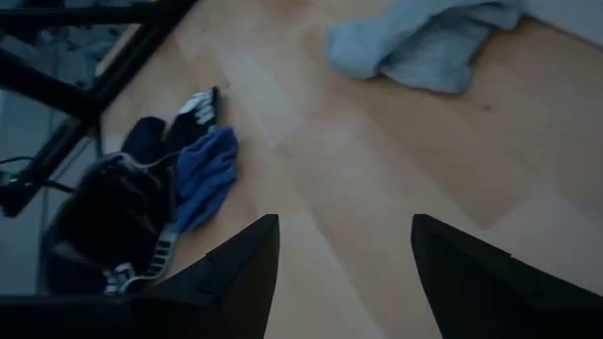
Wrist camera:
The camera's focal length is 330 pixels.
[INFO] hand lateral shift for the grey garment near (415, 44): Right 7 centimetres.
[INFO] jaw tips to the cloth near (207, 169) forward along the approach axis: 20 centimetres.
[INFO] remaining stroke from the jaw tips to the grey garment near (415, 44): 17 centimetres.
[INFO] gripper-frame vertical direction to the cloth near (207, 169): Down.
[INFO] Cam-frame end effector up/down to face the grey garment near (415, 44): Up.
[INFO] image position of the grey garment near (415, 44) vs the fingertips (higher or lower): Higher.
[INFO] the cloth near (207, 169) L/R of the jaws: Left.
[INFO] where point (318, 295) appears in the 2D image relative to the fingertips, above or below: Below.
